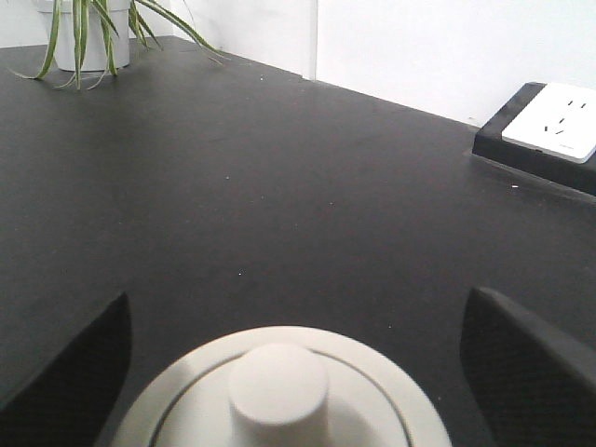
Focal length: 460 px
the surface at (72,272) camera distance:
30.9 centimetres
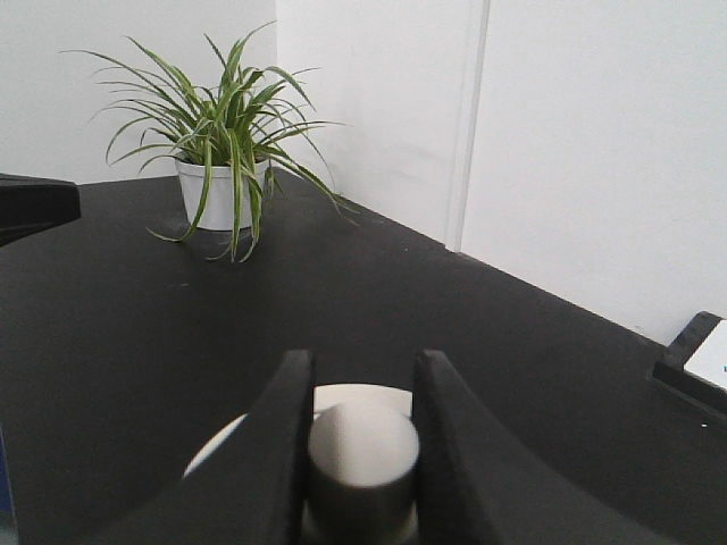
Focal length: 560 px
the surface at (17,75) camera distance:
114.2 centimetres
